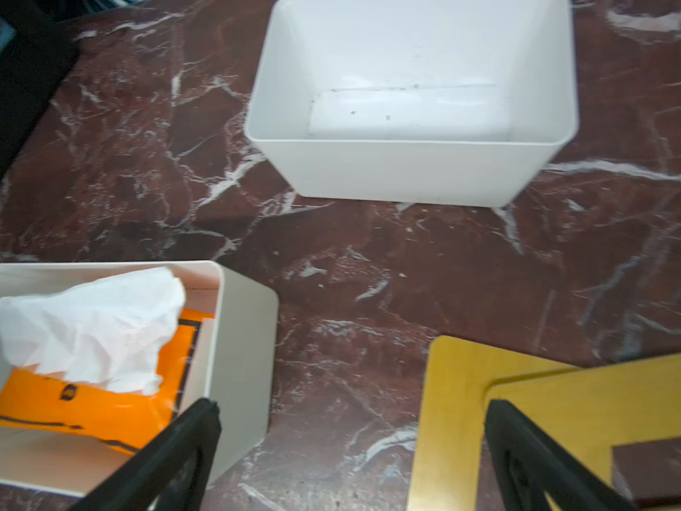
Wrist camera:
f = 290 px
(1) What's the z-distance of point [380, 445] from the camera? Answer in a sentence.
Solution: It's 22.8 cm away.
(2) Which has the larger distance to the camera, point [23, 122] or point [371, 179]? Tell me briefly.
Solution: Looks like point [23, 122].
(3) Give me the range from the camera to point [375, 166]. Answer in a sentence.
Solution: The camera is 21.2 cm from point [375, 166].
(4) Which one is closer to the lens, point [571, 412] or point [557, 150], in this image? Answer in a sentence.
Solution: Point [557, 150] sits closer.
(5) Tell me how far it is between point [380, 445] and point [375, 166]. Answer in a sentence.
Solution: That's roughly 20.2 cm.
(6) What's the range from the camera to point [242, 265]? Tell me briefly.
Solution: About 29.1 cm.
